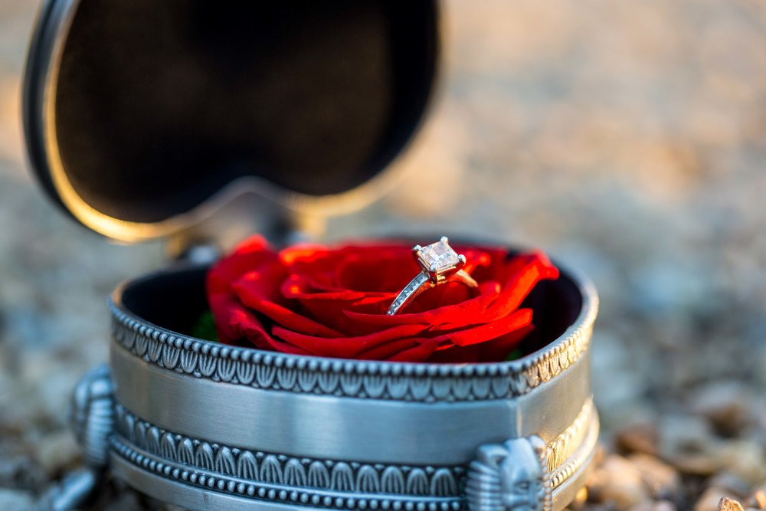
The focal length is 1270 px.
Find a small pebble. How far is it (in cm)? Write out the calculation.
Location: (723, 405)
Edge pixels: (695, 392), (748, 417)
Apparent span = √((748 − 695)² + (417 − 392)²) = 59 px
True span ≈ 1.5 cm
Depth = focal length × true span / apparent span = 1270 × 1.5 / 59 = 32.3 cm
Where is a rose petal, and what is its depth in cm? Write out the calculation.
Location: (345, 342)
Edge pixels: (275, 335), (425, 328)
Apparent span = √((425 − 275)² + (335 − 328)²) = 150 px
True span ≈ 2.6 cm
Depth = focal length × true span / apparent span = 1270 × 2.6 / 150 = 22.0 cm
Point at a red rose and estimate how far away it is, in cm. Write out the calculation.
Location: (364, 297)
Edge pixels: (207, 294), (529, 309)
Apparent span = √((529 − 207)² + (309 − 294)²) = 322 px
True span ≈ 5.8 cm
Depth = focal length × true span / apparent span = 1270 × 5.8 / 322 = 22.9 cm
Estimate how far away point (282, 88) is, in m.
0.322
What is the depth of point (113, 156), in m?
0.286
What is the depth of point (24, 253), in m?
0.420
